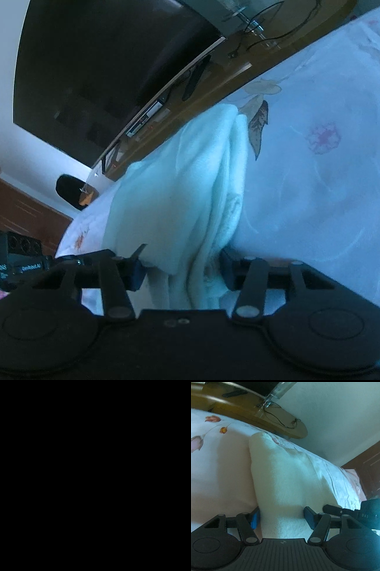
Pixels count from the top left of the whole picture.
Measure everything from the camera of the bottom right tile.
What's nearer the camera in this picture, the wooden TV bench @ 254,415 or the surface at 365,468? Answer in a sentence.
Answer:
Depth-wise, of the wooden TV bench @ 254,415 and the surface at 365,468, the nearer is the wooden TV bench @ 254,415.
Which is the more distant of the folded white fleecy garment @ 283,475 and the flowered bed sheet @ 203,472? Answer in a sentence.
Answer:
Of the folded white fleecy garment @ 283,475 and the flowered bed sheet @ 203,472, the more remote from the camera is the folded white fleecy garment.
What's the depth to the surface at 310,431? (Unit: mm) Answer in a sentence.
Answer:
The distance from the camera to the surface at 310,431 is 1116 mm.
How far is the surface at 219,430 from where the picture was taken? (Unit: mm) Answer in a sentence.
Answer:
From the lens, the surface at 219,430 is about 154 mm away.
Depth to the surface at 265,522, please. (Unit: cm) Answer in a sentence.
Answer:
In this image, the depth of the surface at 265,522 is roughly 11.8 cm.
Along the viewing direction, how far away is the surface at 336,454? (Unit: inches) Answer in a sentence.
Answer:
In this image, the depth of the surface at 336,454 is roughly 60.9 in.
